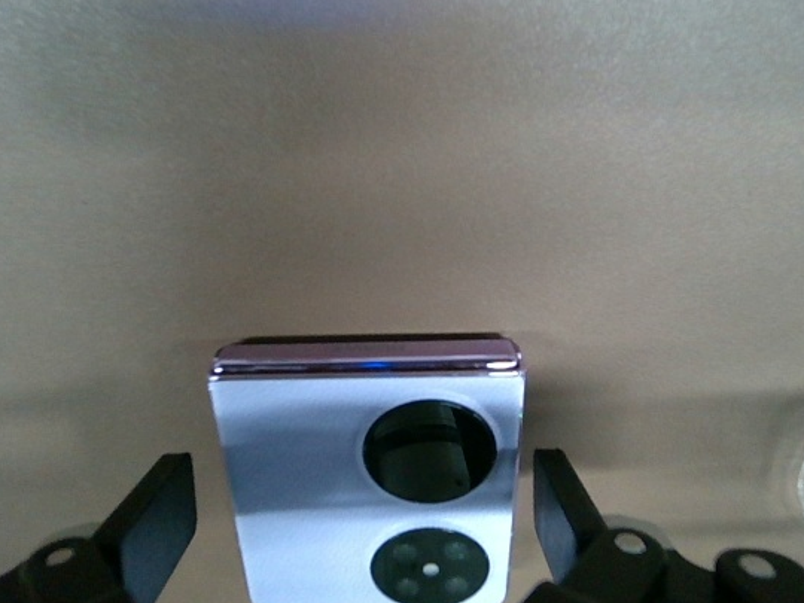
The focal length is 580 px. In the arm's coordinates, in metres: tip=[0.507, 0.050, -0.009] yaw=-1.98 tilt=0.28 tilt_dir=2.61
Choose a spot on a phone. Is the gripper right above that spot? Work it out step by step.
Phone: at (294, 459)
Going straight down, the gripper lands at: (364, 462)
Error right in the picture ≈ -0.015 m
Error up in the picture ≈ 0.021 m
Picture right, in the arm's axes = (cos(yaw), sin(yaw)) = (cos(-1.98), sin(-1.98)) = (-0.398, -0.917)
Picture up, in the arm's axes = (-sin(yaw), cos(yaw)) = (0.917, -0.398)
Move = error right × picture right + error up × picture up = -0.015 × (-0.398, -0.917) + 0.021 × (0.917, -0.398) = (0.025, 0.005) m
New position = tip + move = (0.507, 0.050) + (0.025, 0.005) = (0.532, 0.055) m
Length of the move = √(0.025² + 0.005²) = 0.025 m
Lined up (within 0.02 m)? 0.025 ≥ 0.02, so no
